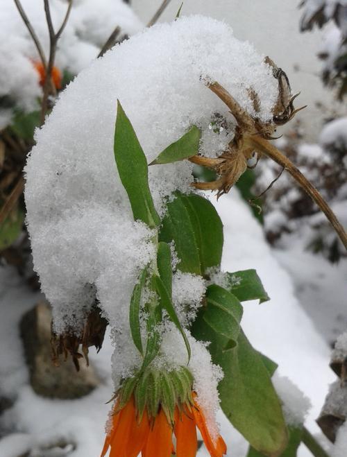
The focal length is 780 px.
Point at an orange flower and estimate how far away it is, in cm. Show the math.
Location: (43, 74)
Opposite edges: (32, 63), (61, 83)
Span in the image = √((61 - 32)² + (83 - 63)²) = 35 px
Real span ≈ 1.9 cm
Depth = focal length · real span / span in the image = 780 · 1.9 / 35 = 42.3 cm
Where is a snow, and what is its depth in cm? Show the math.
Location: (95, 182)
Opposite edges: (62, 329), (192, 16)
Span in the image = √((192 - 62)² + (329 - 16)²) = 339 px
Real span ≈ 10.0 cm
Depth = focal length · real span / span in the image = 780 · 10.0 / 339 = 23.0 cm
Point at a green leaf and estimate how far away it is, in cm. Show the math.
Location: (134, 170)
Opposite edges: (119, 100), (150, 227)
Span in the image = √((150 - 119)² + (227 - 100)²) = 131 px
Real span ≈ 3.4 cm
Depth = focal length · real span / span in the image = 780 · 3.4 / 131 = 20.2 cm
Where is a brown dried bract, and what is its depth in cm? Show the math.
Location: (245, 132)
Opposite edges: (207, 188), (284, 72)
Span in the image = √((284 - 207)² + (188 - 72)²) = 139 px
Real span ≈ 4.0 cm
Depth = focal length · real span / span in the image = 780 · 4.0 / 139 = 22.4 cm
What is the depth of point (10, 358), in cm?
46.3
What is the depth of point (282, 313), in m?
0.503
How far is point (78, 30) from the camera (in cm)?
51.0
